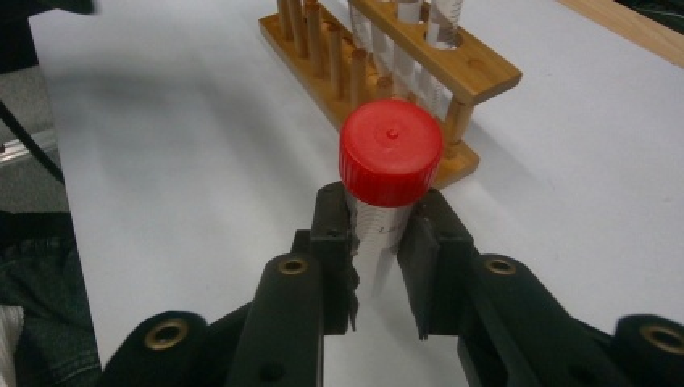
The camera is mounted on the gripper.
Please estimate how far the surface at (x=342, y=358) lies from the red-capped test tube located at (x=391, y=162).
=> 152 millimeters.
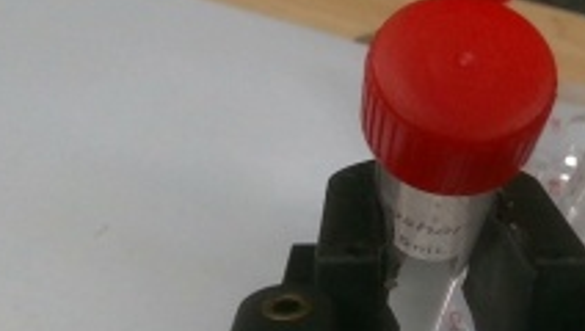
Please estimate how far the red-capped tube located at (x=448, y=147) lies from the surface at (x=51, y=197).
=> 241 millimeters.
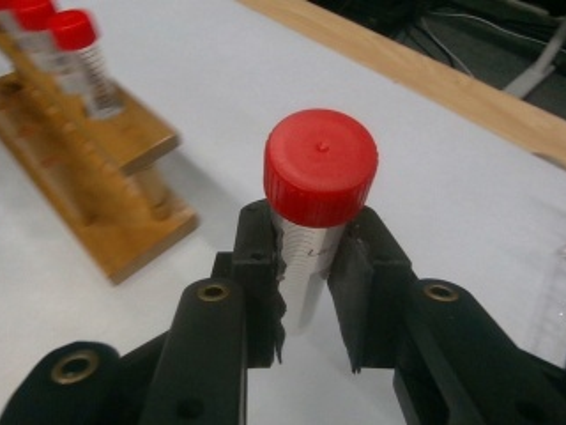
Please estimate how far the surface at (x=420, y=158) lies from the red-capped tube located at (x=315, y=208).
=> 272 millimeters.
